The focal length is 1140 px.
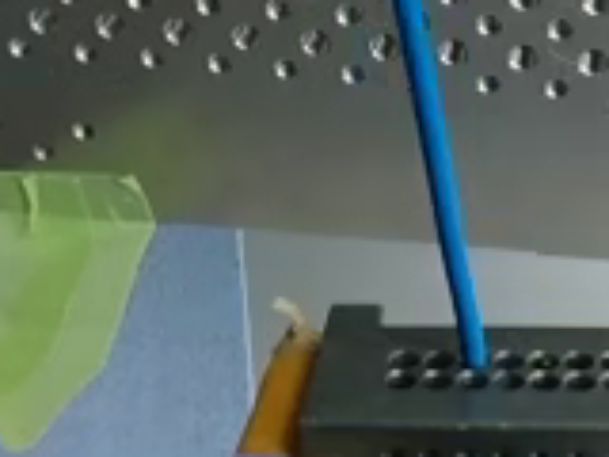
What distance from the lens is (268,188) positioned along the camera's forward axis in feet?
1.242

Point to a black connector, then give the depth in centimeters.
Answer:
(504, 390), 11.3 centimeters

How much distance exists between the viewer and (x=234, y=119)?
0.362 m

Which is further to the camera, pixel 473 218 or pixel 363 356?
pixel 473 218

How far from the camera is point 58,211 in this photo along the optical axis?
1.334 ft

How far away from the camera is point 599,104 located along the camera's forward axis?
326mm

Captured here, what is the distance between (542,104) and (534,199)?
3.8 centimetres

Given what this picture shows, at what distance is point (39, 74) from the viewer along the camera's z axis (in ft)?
1.203

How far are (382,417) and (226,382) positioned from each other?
0.412 m

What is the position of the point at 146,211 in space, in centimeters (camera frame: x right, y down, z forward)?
(-5.2, -0.6, 39.8)

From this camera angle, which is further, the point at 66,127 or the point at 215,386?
the point at 215,386

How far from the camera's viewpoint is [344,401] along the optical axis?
0.114 metres

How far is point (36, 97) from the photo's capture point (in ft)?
1.226

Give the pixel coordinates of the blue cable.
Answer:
[420, 47]

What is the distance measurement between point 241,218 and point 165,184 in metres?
0.027

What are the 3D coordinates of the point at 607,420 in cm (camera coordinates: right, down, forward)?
(2.9, 1.9, 10.7)

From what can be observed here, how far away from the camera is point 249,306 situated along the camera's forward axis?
0.505 m

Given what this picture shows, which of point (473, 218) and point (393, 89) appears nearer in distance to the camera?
point (393, 89)

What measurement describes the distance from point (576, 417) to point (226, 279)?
0.385m
